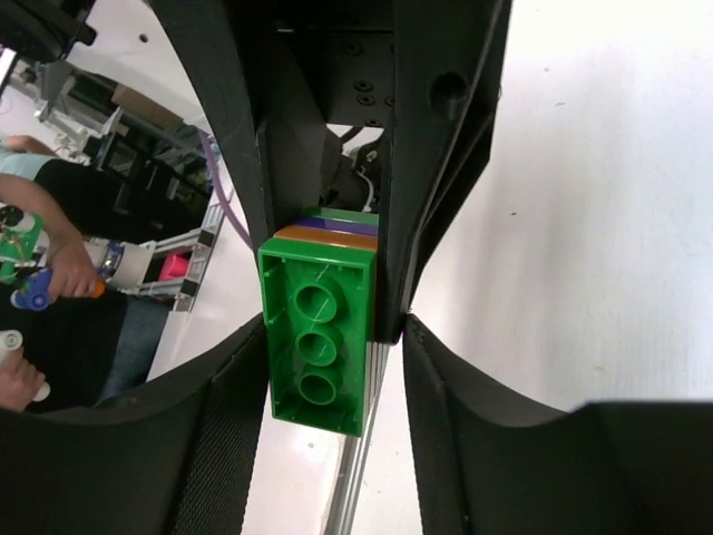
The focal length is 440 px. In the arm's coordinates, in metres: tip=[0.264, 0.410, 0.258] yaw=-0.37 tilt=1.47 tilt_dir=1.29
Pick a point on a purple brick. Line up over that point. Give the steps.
Purple brick: pixel (320, 223)
Spot straight below the gripper: (338, 322)
Offset right in the image ≈ 0.012 m (measured in the arm's xy plane; from this camera angle, the point appears left of the landing spot)
Offset up in the image ≈ 0.024 m
Image right, in the arm's axes = (cos(yaw), sin(yaw)) = (cos(-0.37), sin(-0.37)) = (0.932, -0.362)
Image up, in the arm's axes = (-sin(yaw), cos(yaw)) = (0.362, 0.932)
Move = offset right * image right + offset up * image up = 0.012 * (0.932, -0.362) + 0.024 * (0.362, 0.932) = (0.020, 0.018) m
Goal = tip + move = (0.264, 0.410) + (0.020, 0.018) = (0.284, 0.428) m
Distance to move = sqrt(0.020^2 + 0.018^2) = 0.027 m
Lined up before moving (within 0.02 m)? 0.027 >= 0.02, so no
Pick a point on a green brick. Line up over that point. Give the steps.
Green brick: pixel (318, 284)
Spot straight below the gripper: (338, 322)
Offset right in the image ≈ 0.017 m (measured in the arm's xy plane; from this camera angle, the point appears left of the landing spot)
Offset up in the image ≈ -0.003 m
Image right, in the arm's axes = (cos(yaw), sin(yaw)) = (cos(-0.37), sin(-0.37)) = (0.932, -0.362)
Image up, in the arm's axes = (-sin(yaw), cos(yaw)) = (0.362, 0.932)
Move = offset right * image right + offset up * image up = 0.017 * (0.932, -0.362) + (-0.003) * (0.362, 0.932) = (0.015, -0.009) m
Goal = tip + move = (0.264, 0.410) + (0.015, -0.009) = (0.279, 0.401) m
Distance to move = sqrt(0.015^2 + (-0.009)^2) = 0.017 m
Lined up before moving (within 0.02 m)? 0.017 < 0.02, so yes
